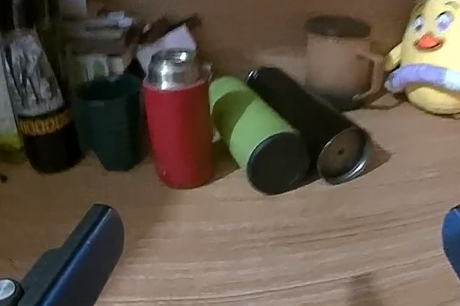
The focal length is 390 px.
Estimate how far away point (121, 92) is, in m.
0.392
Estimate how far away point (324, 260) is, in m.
0.283
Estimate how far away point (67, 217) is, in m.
0.305
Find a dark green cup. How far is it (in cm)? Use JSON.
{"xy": [108, 105], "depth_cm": 33.7}
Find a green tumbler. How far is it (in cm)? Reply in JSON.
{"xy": [268, 147], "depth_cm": 33.7}
